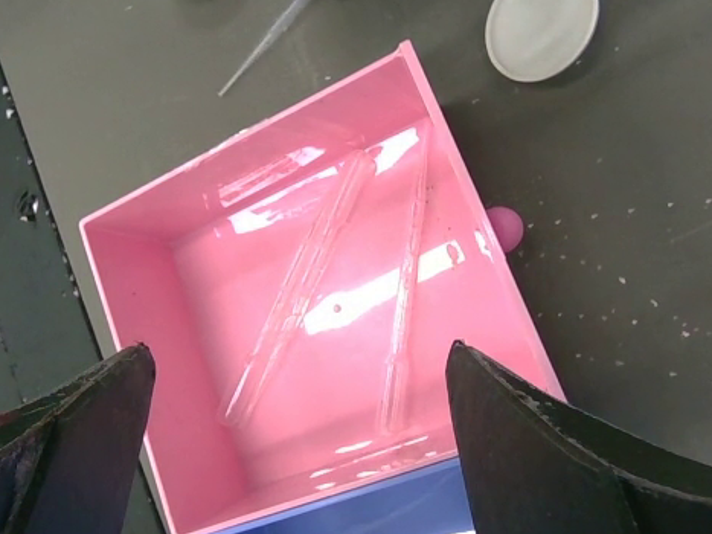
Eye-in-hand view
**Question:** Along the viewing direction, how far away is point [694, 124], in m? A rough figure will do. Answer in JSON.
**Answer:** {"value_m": 0.27}

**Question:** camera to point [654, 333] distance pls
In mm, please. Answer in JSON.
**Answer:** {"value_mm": 266}

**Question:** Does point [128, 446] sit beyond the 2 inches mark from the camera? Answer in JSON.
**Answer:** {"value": true}

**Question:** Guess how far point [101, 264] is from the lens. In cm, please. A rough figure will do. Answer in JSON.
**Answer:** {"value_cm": 27}

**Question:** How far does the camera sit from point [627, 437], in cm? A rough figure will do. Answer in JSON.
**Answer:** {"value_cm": 9}

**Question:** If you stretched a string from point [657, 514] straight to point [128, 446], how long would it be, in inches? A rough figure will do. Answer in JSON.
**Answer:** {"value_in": 4}

